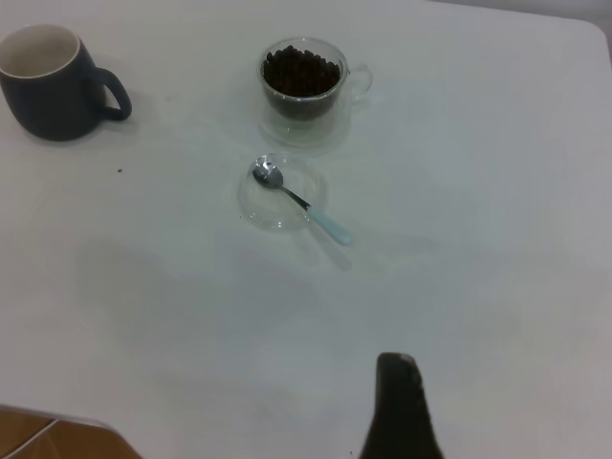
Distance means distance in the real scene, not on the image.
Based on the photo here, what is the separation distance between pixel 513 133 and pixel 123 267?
0.410 m

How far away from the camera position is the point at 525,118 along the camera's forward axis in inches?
24.31

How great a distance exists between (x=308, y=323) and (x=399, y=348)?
0.256ft

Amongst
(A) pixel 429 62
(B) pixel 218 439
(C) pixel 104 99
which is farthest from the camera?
(A) pixel 429 62

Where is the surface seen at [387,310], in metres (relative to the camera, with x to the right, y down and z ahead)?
(0.075, 0.065, 0.501)

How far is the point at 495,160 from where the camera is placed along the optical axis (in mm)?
587

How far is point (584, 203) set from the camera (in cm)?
56.3

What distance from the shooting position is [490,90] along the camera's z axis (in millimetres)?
637

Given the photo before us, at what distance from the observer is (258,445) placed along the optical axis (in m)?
0.442

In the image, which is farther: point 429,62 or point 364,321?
point 429,62

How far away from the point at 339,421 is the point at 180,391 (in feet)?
0.417

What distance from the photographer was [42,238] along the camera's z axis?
0.527m

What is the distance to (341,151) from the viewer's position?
0.590 m

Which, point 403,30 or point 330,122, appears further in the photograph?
point 403,30

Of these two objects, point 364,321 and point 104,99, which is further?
point 104,99

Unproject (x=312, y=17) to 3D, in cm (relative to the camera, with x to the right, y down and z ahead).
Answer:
(1.3, -25.7, 69.1)

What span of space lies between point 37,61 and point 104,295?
0.758ft

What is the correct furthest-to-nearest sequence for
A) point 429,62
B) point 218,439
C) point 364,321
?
point 429,62 → point 364,321 → point 218,439

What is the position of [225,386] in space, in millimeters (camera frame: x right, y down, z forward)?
(-60, 121, 464)

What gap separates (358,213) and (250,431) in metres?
0.221

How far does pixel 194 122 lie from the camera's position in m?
0.603

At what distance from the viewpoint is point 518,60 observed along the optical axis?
2.172 feet

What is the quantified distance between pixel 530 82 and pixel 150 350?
0.486m
